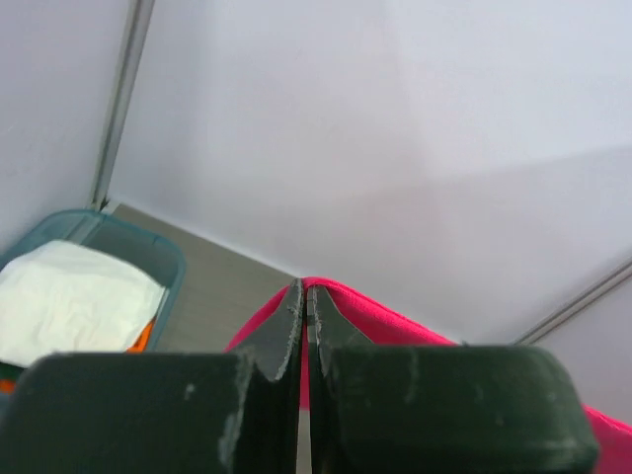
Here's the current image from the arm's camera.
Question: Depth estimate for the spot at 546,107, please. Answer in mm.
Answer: Maybe 726 millimetres.

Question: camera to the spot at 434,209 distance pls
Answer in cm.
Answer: Estimated at 88 centimetres.

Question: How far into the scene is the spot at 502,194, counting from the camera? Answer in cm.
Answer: Around 85 centimetres.

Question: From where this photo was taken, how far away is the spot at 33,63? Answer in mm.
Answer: That's 440 millimetres.

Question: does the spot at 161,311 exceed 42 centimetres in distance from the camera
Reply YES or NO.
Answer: YES

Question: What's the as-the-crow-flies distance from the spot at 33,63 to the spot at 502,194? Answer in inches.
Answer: approx 33 inches

